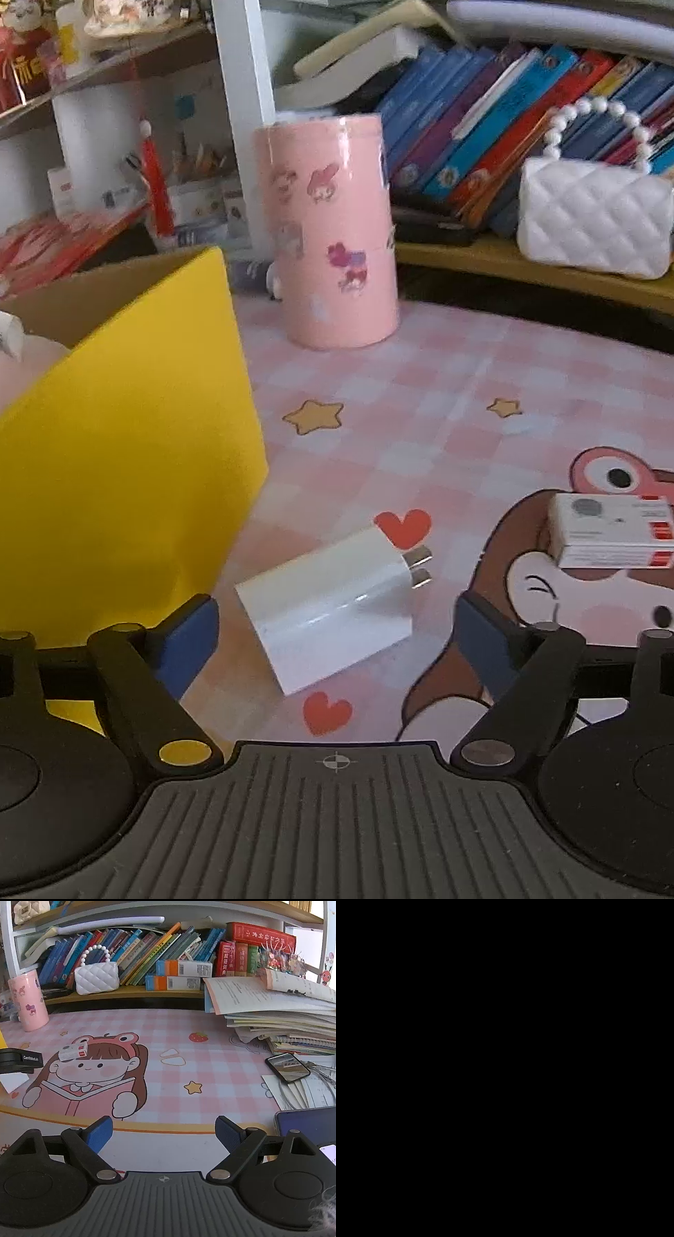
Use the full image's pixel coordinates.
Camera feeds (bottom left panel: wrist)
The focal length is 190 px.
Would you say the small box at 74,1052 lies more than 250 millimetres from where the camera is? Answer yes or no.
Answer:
yes
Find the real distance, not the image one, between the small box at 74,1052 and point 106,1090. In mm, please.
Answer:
Roughly 116 millimetres.
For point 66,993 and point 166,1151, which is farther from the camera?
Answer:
Point 66,993, by depth.
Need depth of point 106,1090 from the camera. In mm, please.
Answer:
The depth is 264 millimetres.
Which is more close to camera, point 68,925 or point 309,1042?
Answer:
I'd say point 309,1042.
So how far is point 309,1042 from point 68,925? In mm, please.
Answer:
Roughly 751 millimetres.
